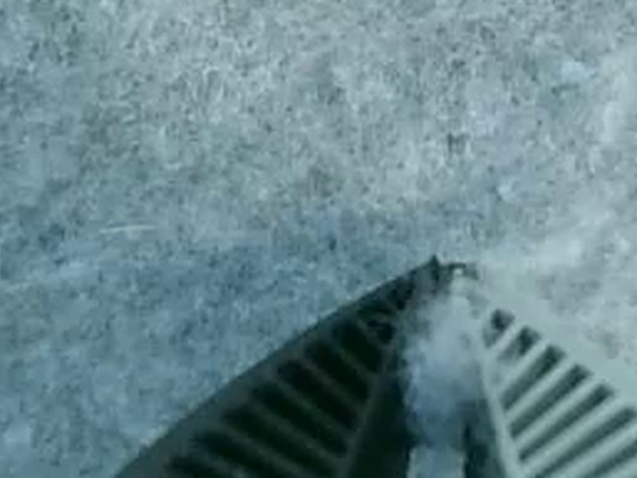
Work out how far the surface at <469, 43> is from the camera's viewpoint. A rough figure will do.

The surface at <469, 43> sits about 13 cm away.

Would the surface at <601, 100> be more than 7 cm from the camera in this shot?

Yep.

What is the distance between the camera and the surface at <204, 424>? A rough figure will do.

It's 10 cm away.

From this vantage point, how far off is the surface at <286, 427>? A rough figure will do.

I'd estimate 10 cm.

